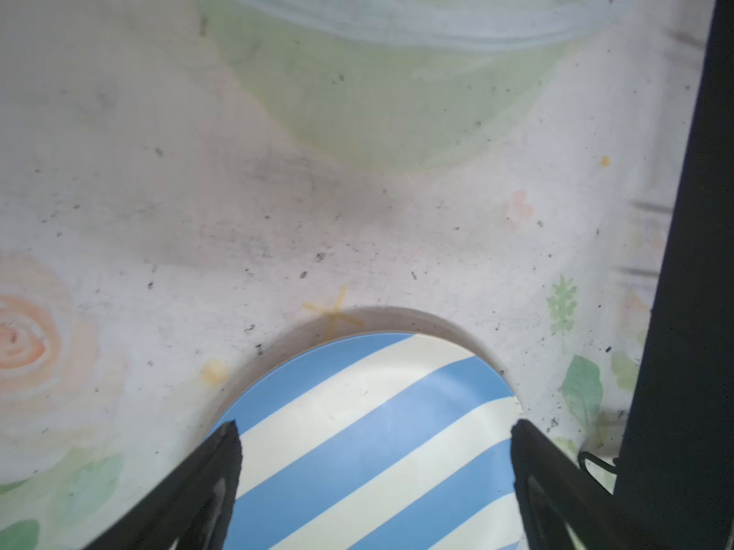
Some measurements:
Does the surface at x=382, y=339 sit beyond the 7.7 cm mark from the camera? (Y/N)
Y
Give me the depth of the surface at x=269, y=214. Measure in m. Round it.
around 0.15 m
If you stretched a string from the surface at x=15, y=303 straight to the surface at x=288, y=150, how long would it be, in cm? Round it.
around 13 cm
